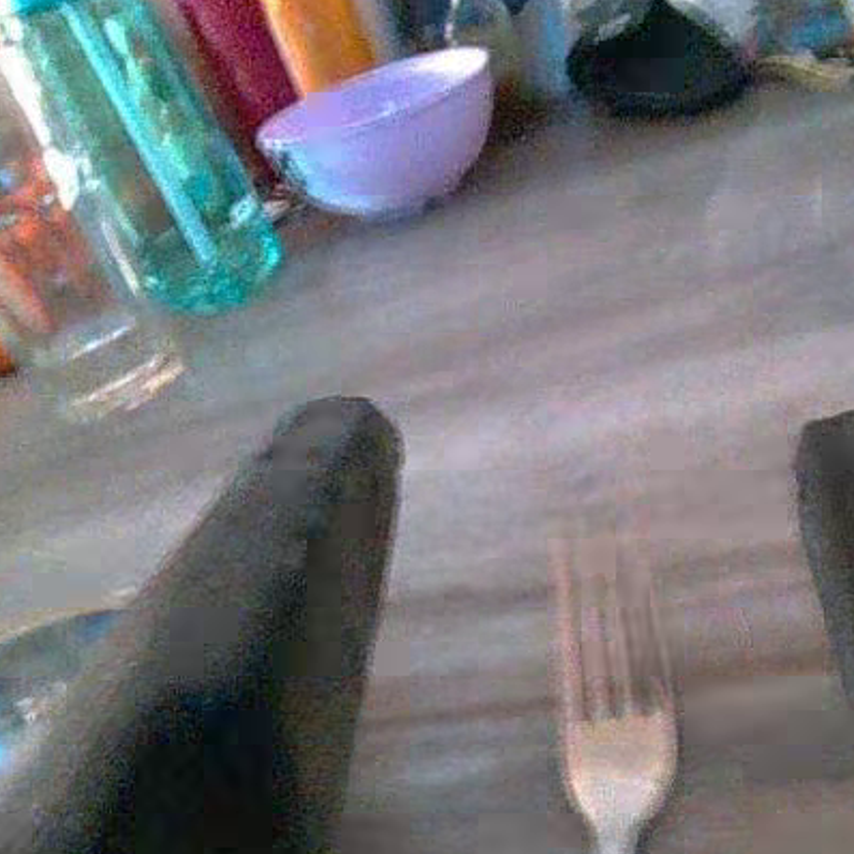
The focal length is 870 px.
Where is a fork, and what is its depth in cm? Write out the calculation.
Pixel: (616, 670)
Edge pixels: (560, 728), (674, 725)
Apparent size = sqrt((674 - 560)**2 + (728 - 725)**2) = 114 px
Physical size ~ 2.3 cm
Depth = focal length * physical size / apparent size = 870 * 2.3 / 114 = 17.6 cm
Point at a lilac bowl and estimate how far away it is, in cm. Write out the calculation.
Pixel: (378, 144)
Edge pixels: (289, 181), (493, 102)
Apparent size = sqrt((493 - 289)**2 + (181 - 102)**2) = 219 px
Physical size ~ 11.9 cm
Depth = focal length * physical size / apparent size = 870 * 11.9 / 219 = 47.3 cm
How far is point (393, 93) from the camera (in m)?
0.530
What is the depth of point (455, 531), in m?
0.240
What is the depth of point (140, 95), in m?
0.392
